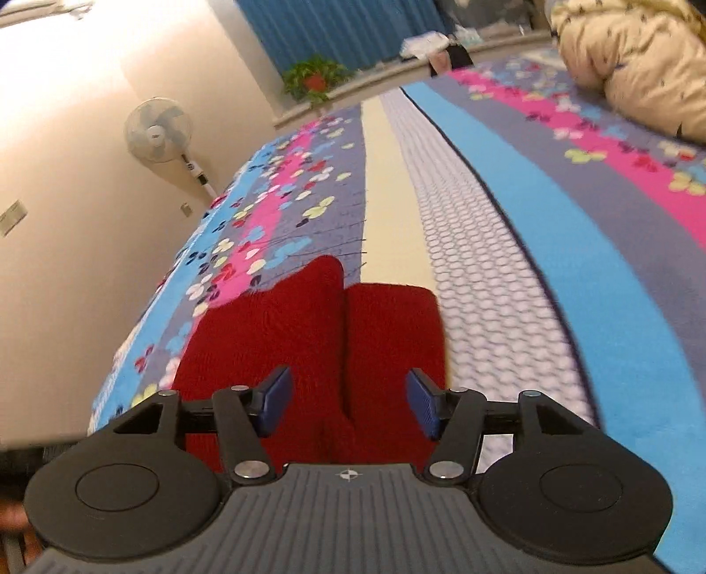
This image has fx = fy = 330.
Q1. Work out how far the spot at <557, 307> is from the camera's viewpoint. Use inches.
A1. The spot at <557, 307> sits about 11 in away.

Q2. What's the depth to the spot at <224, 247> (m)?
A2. It's 0.74 m away.

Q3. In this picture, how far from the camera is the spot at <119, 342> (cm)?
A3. Roughly 135 cm.

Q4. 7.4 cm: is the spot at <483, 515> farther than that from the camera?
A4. no

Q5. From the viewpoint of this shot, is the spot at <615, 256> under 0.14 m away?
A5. no

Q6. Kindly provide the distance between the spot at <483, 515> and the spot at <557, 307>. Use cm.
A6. It's about 28 cm.

